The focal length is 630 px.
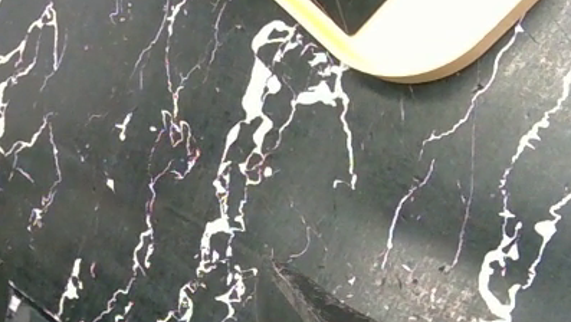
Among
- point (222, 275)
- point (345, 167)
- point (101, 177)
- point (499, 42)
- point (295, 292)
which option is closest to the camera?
point (295, 292)

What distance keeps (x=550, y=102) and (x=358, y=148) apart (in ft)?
0.256

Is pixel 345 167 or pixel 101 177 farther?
pixel 101 177

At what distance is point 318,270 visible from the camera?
310 mm

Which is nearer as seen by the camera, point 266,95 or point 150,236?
point 266,95

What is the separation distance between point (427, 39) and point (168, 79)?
13.4 cm

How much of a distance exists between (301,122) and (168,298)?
122 mm

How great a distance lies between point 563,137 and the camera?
27.6 cm

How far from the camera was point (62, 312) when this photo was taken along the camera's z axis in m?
0.367

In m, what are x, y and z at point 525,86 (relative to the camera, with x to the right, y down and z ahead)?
(0.095, -0.030, 0.280)

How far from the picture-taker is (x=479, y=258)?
0.938ft

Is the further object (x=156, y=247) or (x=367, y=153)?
(x=156, y=247)

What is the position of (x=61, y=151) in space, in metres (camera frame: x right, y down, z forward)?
(-0.137, -0.006, 0.367)

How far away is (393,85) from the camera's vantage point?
29.8cm

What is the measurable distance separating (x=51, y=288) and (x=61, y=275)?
0.042 feet

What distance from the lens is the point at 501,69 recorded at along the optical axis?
0.283 m

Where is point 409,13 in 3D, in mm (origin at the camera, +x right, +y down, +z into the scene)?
(51, -63, 290)

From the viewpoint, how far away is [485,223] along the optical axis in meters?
0.285

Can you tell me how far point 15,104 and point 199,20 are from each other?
0.140 m

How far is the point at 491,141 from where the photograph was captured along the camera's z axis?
0.285m

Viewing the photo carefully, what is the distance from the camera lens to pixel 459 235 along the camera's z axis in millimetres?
289

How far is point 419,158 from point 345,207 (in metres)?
0.040

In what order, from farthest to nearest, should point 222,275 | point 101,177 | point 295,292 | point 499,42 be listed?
point 101,177, point 222,275, point 499,42, point 295,292
